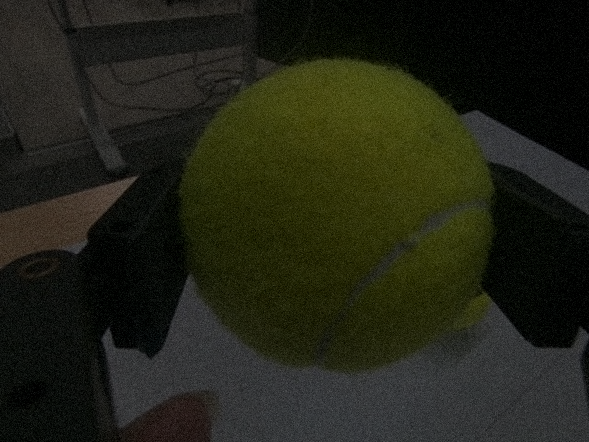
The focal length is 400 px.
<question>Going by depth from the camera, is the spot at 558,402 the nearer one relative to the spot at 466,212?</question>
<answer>Nope.</answer>
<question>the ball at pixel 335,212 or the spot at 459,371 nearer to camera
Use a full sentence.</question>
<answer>Between the ball at pixel 335,212 and the spot at 459,371, the one closer to the camera is the ball at pixel 335,212.</answer>
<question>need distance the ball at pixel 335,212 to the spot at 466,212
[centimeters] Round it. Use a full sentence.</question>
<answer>The straight-line distance between the ball at pixel 335,212 and the spot at 466,212 is 2 cm.</answer>
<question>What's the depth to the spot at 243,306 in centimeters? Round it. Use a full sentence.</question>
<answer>From the lens, the spot at 243,306 is about 6 cm away.</answer>
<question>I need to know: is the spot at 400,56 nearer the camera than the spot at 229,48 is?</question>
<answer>Yep.</answer>
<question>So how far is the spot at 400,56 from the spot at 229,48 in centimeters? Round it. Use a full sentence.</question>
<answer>The segment joining the spot at 400,56 and the spot at 229,48 has a length of 143 cm.</answer>
